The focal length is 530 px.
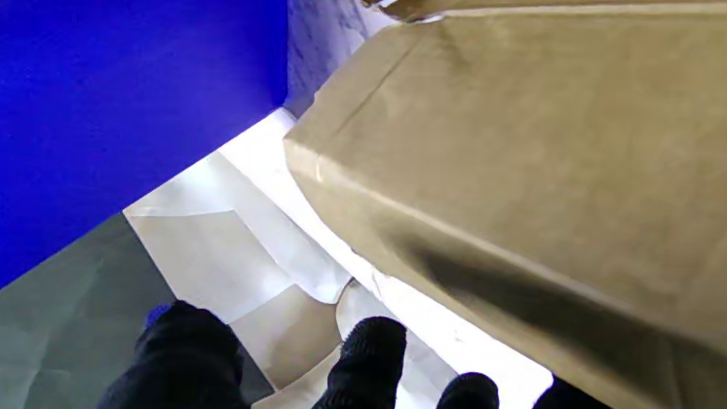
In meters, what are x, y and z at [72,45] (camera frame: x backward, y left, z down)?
(-0.234, 0.119, -0.065)

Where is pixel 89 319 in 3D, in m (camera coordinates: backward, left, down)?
(-0.717, 0.358, 0.153)

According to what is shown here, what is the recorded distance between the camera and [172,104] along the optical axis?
29.8 cm

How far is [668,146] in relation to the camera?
0.087 meters

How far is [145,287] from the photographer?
0.760 meters

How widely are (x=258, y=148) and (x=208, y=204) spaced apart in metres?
0.401

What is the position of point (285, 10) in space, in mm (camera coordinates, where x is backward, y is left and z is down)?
(-305, 42, -106)

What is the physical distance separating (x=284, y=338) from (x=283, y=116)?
0.409m

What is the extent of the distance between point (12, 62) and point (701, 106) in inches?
9.44

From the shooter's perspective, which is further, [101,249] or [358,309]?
[101,249]

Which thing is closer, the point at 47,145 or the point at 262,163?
the point at 47,145

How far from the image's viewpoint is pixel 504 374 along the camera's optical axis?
1.096 feet

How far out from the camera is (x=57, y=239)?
314 mm

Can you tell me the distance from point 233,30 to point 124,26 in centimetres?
6.0

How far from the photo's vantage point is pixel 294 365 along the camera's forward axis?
69.9cm

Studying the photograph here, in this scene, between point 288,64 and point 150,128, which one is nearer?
point 150,128

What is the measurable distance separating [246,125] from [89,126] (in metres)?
0.113

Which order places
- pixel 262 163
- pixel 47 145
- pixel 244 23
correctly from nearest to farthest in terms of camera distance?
pixel 47 145 → pixel 244 23 → pixel 262 163

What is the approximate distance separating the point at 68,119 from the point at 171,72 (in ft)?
0.174

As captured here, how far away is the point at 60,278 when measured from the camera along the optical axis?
0.762m

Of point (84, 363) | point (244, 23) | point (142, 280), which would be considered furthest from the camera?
point (142, 280)

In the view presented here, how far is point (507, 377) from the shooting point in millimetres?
330

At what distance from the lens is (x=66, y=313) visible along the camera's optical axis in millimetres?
723
